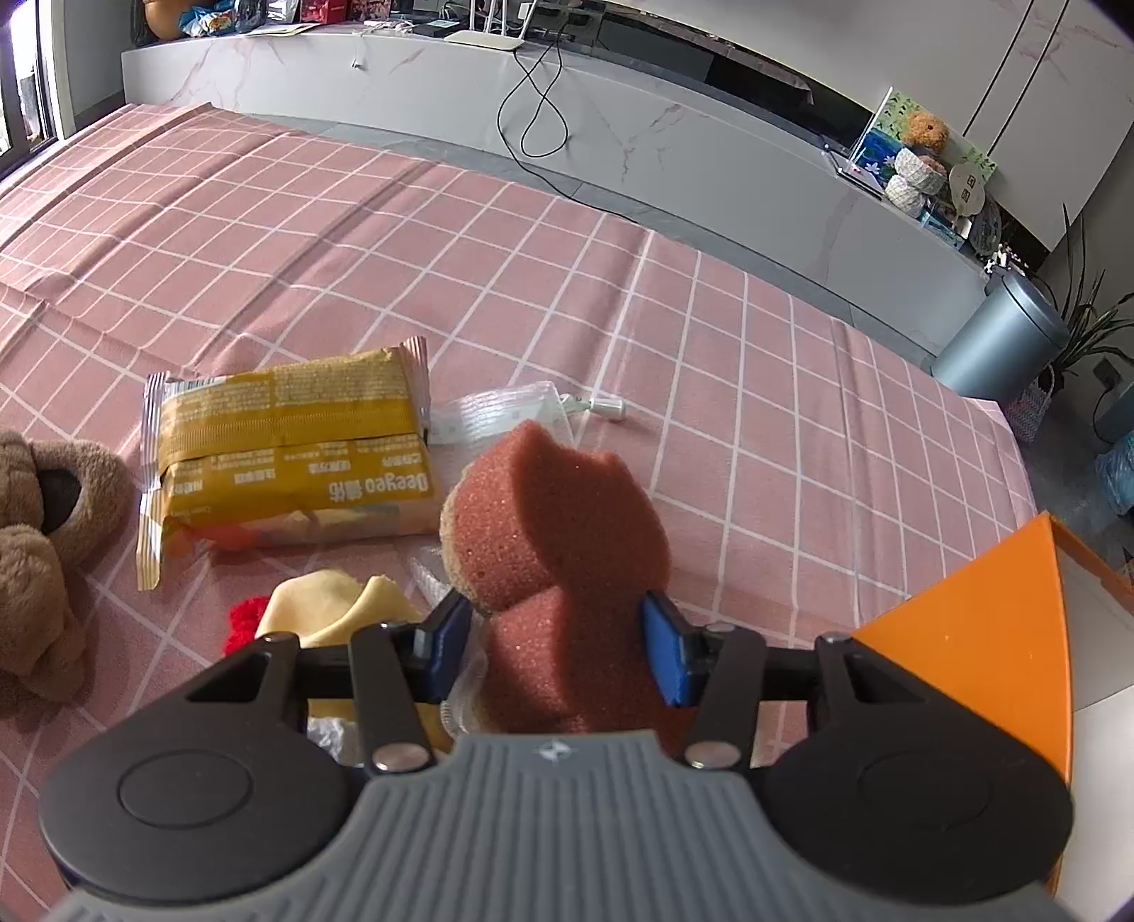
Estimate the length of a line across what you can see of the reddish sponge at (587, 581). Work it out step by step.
Real size ≈ 5.7 cm
Edge pixels: (455, 583), (668, 581)
Apparent size = √((668 − 455)² + (583 − 581)²) = 213 px
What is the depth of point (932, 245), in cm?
101.0
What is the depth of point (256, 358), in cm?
22.2
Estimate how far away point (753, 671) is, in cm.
7.7
